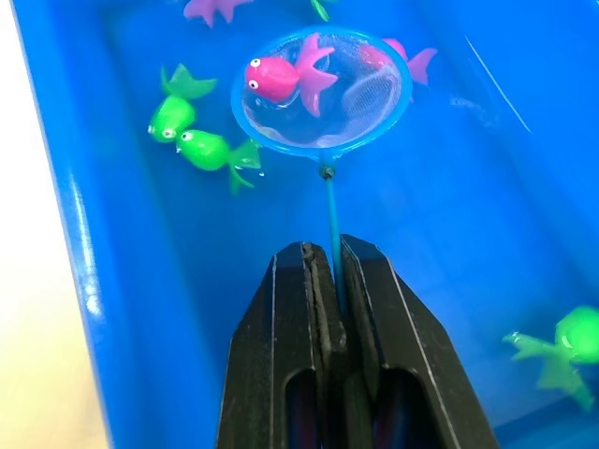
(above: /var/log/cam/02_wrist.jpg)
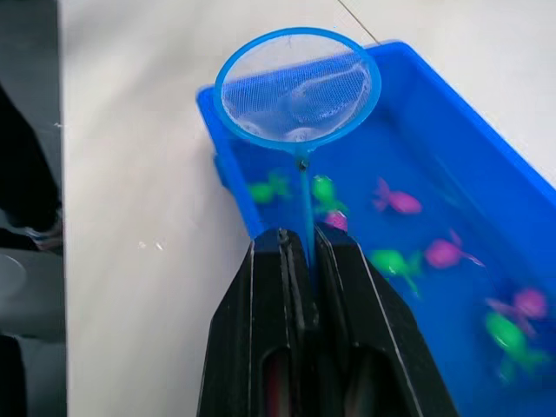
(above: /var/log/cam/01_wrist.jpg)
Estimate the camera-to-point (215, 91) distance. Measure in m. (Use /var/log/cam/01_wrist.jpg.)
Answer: 0.157 m.
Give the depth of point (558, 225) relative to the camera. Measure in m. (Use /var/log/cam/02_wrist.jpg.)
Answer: 0.159 m.
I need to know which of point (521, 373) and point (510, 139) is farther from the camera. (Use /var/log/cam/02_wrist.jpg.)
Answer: Point (510, 139).
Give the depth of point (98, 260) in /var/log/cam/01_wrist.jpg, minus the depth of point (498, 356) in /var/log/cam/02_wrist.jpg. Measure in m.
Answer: 0.128 m.
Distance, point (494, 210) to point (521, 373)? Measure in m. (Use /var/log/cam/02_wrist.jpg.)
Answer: 0.068 m.
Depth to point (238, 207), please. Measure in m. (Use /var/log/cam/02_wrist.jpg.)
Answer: 0.162 m.
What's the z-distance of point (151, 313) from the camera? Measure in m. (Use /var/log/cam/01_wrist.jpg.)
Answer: 0.248 m.
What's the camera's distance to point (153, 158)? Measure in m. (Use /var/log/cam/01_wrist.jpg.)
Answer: 0.323 m.
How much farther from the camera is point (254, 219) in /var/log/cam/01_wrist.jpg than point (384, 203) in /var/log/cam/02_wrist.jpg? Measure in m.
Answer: 0.036 m.
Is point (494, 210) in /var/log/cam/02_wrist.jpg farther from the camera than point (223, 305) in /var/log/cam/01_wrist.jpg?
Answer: Yes.
